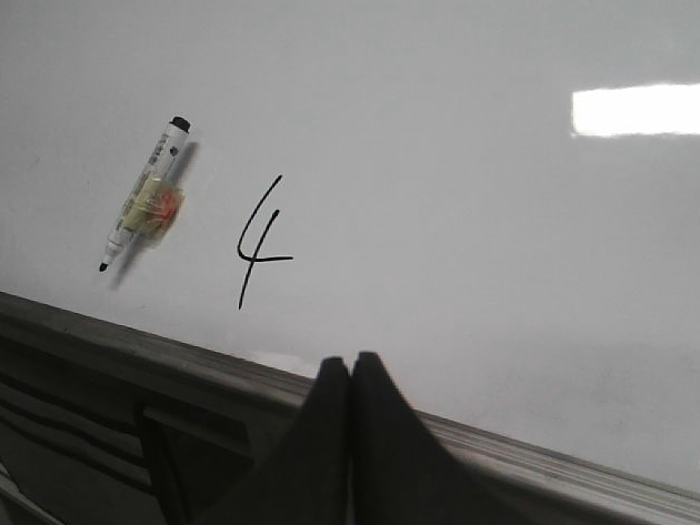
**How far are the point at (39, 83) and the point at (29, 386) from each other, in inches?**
Close to 13 inches.

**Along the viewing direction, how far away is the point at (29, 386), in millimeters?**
I'd say 596 millimeters.

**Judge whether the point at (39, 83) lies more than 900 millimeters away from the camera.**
no

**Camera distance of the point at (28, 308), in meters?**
That's 0.48 meters.

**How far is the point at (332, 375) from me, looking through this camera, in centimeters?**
Looks like 10 centimeters.

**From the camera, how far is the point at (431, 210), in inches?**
Roughly 12 inches from the viewpoint.

